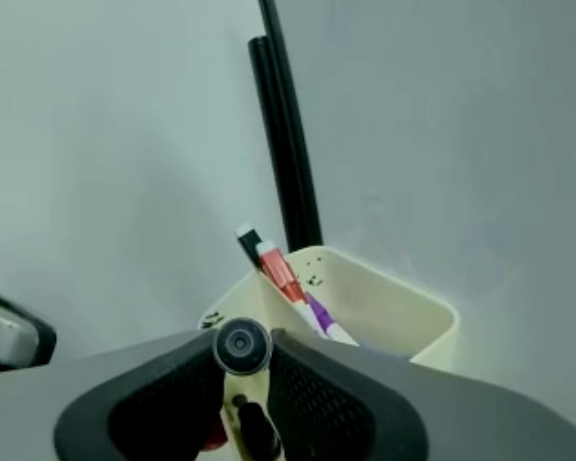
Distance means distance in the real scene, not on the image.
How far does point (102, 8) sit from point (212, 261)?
1.566 ft

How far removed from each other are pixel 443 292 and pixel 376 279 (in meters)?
0.045

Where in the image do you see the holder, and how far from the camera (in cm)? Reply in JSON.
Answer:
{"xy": [412, 314], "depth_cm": 14.2}

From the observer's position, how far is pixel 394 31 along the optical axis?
98mm

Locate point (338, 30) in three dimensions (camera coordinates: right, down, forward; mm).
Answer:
(30, -106, 125)

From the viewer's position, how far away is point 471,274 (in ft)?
0.351

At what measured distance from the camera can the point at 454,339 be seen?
4.64 inches

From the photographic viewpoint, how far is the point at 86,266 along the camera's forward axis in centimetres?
40.8

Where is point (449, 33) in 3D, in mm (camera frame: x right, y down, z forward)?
(61, -68, 79)

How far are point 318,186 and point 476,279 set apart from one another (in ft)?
0.395

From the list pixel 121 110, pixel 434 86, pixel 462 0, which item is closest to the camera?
pixel 462 0

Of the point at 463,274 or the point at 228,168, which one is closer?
the point at 463,274

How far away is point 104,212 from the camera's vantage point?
39.6 cm

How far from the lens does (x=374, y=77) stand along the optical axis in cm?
11.8

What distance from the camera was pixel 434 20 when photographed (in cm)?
8.1

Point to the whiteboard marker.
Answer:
(252, 425)

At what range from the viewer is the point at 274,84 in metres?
0.192

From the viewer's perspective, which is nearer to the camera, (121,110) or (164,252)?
(121,110)

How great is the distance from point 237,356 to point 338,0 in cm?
17.0
